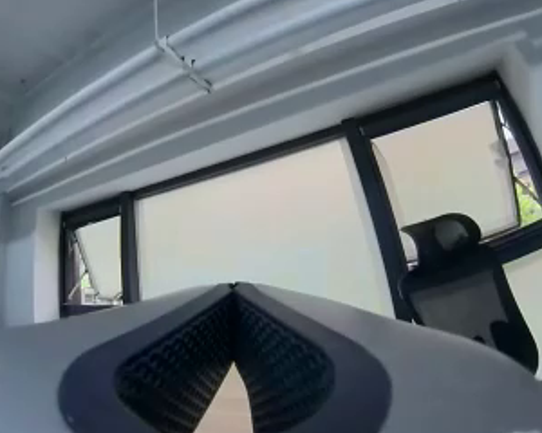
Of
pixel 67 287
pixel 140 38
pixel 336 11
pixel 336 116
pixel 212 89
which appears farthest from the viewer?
pixel 67 287

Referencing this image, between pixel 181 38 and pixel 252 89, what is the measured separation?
0.530 meters

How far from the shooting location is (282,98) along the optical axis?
1303 mm

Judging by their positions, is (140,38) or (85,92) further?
(140,38)

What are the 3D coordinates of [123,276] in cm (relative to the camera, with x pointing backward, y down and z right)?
(-182.8, 47.3, -103.8)

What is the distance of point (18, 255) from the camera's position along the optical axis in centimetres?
196.3

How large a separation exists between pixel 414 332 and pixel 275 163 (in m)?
1.616

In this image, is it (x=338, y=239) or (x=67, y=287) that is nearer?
(x=338, y=239)

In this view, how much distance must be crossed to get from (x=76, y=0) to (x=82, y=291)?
2524 mm

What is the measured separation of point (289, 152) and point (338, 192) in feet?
1.208

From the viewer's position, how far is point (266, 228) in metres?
1.629

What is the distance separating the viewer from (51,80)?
1987mm

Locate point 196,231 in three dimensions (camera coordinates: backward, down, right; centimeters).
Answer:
(-177.3, 11.1, -48.9)

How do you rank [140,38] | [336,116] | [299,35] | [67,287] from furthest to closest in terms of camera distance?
[67,287], [140,38], [336,116], [299,35]

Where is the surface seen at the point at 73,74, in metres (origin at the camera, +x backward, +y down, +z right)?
(-1.844, -1.205, -1.789)

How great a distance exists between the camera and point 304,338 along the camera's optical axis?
78 mm

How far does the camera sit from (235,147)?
1.489m

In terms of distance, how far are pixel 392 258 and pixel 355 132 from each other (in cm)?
67.9

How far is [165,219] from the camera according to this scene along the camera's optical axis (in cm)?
186.5

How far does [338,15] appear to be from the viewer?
914 mm

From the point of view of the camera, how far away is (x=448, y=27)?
1.031 meters

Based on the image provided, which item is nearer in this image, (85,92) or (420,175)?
(85,92)

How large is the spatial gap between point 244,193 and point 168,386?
5.355 feet
